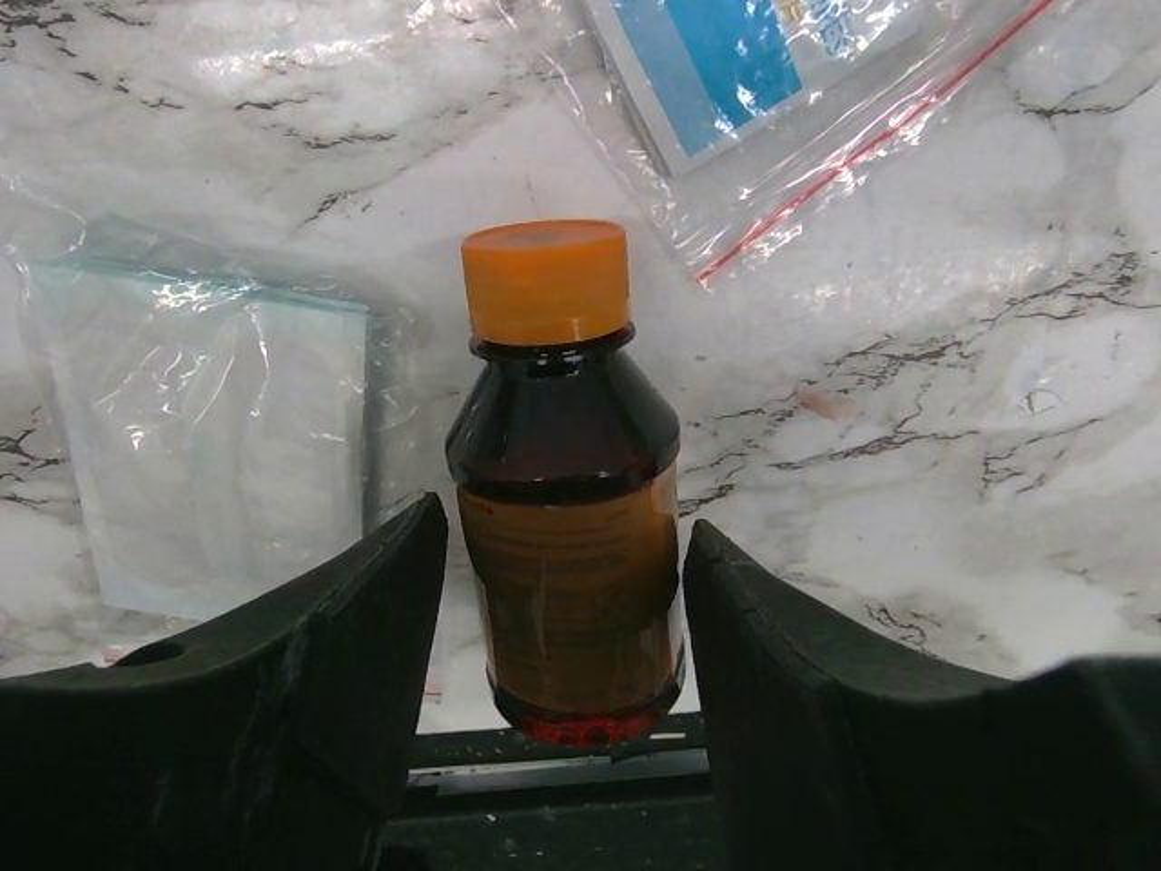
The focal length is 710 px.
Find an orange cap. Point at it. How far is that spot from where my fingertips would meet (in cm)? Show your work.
Where the fingertips would meet: at (554, 533), depth ≈ 14.9 cm
Orange cap: at (546, 282), depth ≈ 11.2 cm
Forward = object depth - fingertip depth = 11.2 - 14.9 = -3.7 cm
Right of the fingertips ≈ 0.0 cm
Down from the fingertips ≈ -4.4 cm
Distance = √(forward² + right² + down²) = √((-3.7)² + 0.0² + (-4.4)²) = 5.7 cm
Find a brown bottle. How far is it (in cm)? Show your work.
Location: (563, 440)
Edges: (458, 485), (674, 481)
Apparent span = √((674 - 458)² + (485 - 481)²) = 216 px
Actual span ≈ 3.9 cm
Distance = focal length × actual span / apparent span = 710 × 3.9 / 216 = 12.8 cm
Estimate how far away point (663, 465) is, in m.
0.126
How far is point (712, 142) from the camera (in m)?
0.132
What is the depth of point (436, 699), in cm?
19.7
